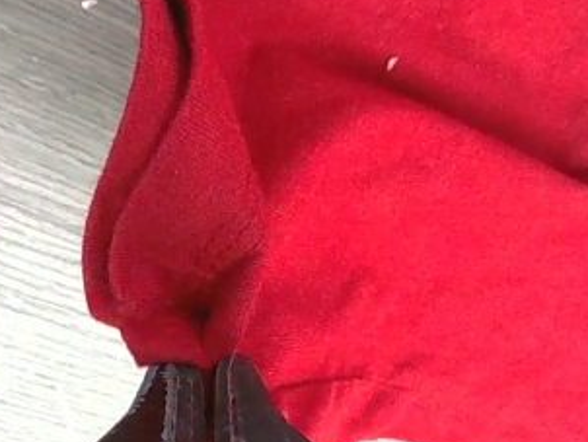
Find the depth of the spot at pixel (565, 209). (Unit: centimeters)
24 centimeters

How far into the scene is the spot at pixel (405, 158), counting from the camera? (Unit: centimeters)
22 centimeters

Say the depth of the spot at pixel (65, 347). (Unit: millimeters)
223 millimeters

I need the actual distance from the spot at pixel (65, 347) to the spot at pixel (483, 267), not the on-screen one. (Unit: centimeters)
13 centimeters

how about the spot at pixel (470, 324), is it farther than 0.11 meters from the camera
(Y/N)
Y

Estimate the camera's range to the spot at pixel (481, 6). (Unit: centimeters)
21 centimeters

